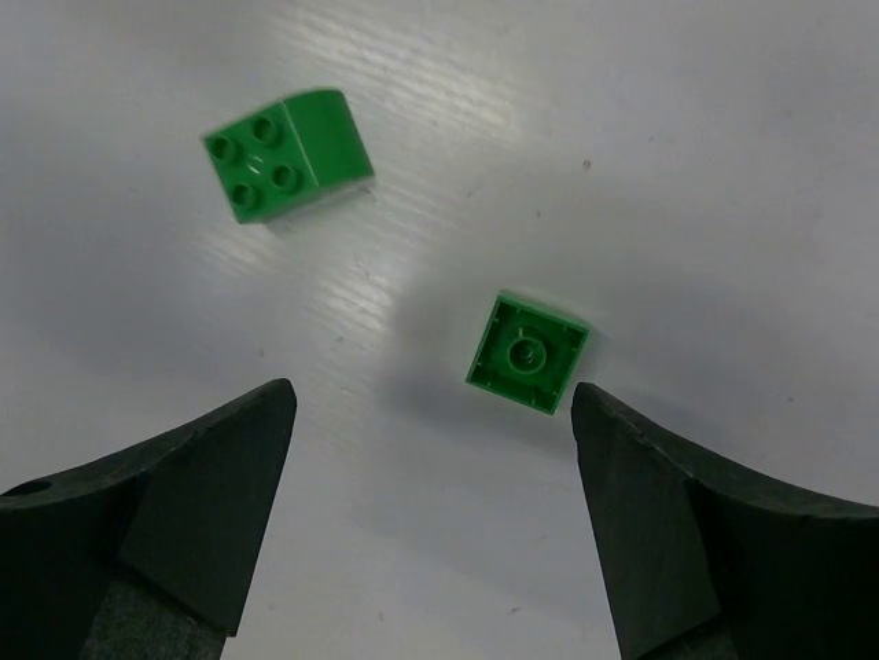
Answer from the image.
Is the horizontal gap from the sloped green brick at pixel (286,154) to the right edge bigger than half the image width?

Yes

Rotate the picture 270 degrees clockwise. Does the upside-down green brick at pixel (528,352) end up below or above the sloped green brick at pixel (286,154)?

Above

